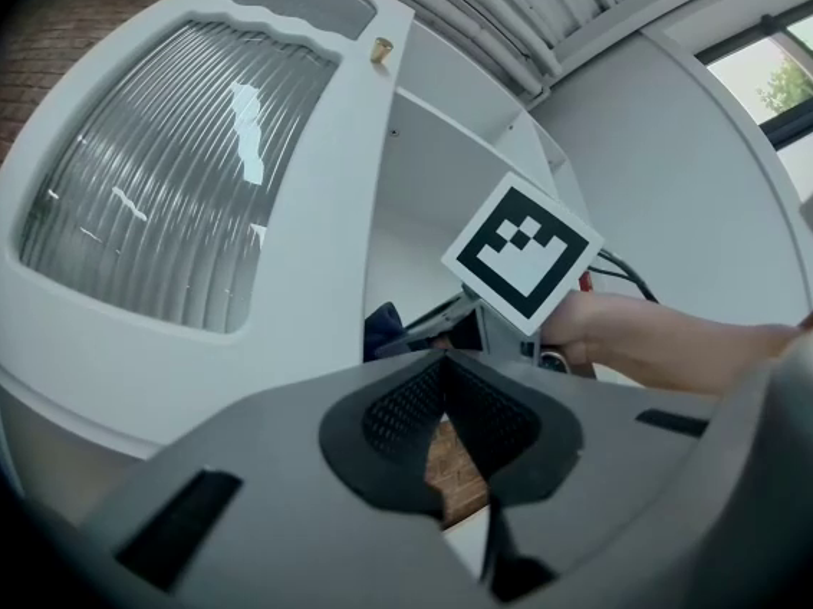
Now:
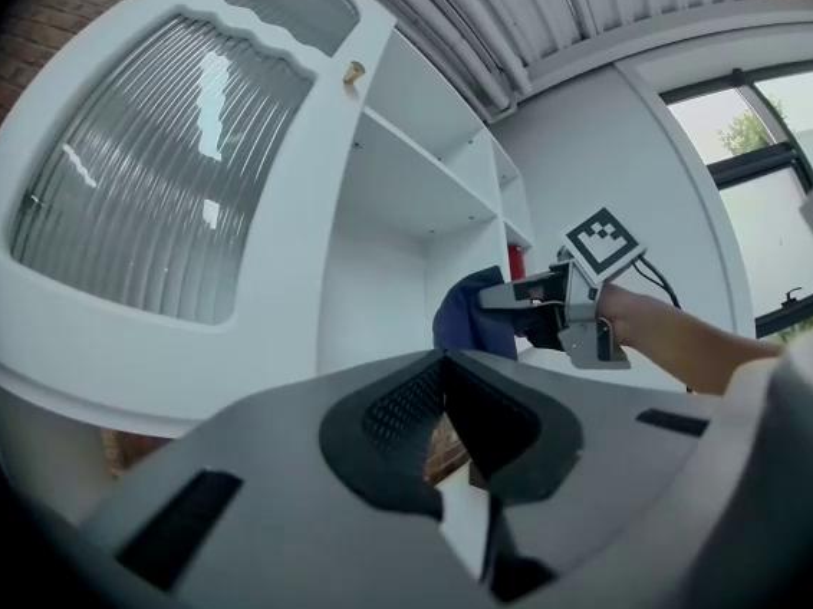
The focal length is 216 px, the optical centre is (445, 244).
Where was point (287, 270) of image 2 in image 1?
[319, 268]
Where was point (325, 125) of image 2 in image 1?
[355, 103]
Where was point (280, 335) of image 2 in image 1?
[313, 353]
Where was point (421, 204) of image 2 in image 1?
[469, 196]
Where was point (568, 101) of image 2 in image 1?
[602, 75]
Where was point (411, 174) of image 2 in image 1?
[456, 161]
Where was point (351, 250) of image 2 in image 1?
[398, 252]
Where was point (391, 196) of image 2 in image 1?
[436, 189]
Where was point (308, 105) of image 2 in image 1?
[333, 85]
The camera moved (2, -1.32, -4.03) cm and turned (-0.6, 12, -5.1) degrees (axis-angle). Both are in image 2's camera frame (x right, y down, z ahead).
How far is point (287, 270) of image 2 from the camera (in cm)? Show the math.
Match in image 1: (319, 268)
Lens distortion: too large to triangulate
Depth by eye ≈ 13.2 cm
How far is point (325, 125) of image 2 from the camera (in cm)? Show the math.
Match in image 1: (355, 103)
Lens distortion: too large to triangulate
Depth by eye ≈ 17.7 cm
